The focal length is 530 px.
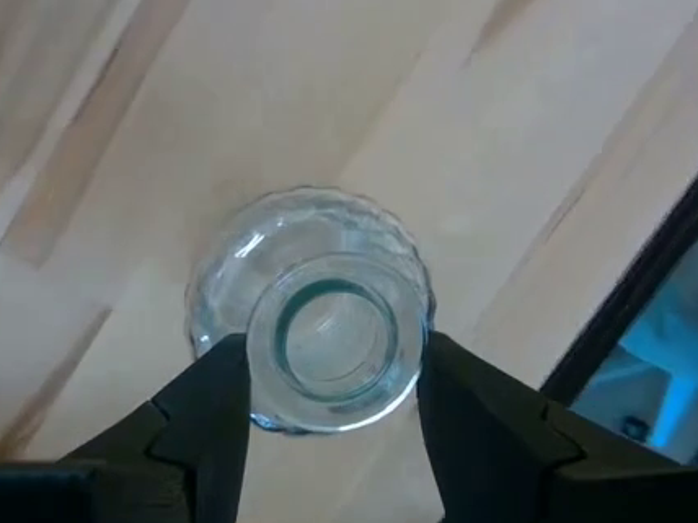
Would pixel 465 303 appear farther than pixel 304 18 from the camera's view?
Yes

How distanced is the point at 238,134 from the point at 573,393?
0.647 ft

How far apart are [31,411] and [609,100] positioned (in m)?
0.26

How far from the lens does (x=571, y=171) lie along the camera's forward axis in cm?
22.8

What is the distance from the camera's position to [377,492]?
24.3 cm

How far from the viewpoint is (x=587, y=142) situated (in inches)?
8.94

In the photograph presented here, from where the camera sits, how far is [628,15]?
0.22m

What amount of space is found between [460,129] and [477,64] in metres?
0.02

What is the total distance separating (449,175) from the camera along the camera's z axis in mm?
211

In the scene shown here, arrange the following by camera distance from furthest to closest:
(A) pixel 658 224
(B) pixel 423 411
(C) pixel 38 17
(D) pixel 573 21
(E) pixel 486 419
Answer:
(A) pixel 658 224 > (D) pixel 573 21 > (C) pixel 38 17 > (B) pixel 423 411 > (E) pixel 486 419

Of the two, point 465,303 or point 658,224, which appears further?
point 658,224

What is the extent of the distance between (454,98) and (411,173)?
0.03 meters

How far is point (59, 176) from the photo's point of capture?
16.6 cm

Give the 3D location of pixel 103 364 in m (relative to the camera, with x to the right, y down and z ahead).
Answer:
(-0.091, 0.038, 0.187)

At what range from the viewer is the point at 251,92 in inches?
7.04

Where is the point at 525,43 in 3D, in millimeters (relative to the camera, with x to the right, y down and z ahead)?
(66, -82, 207)

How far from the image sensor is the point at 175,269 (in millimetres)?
186
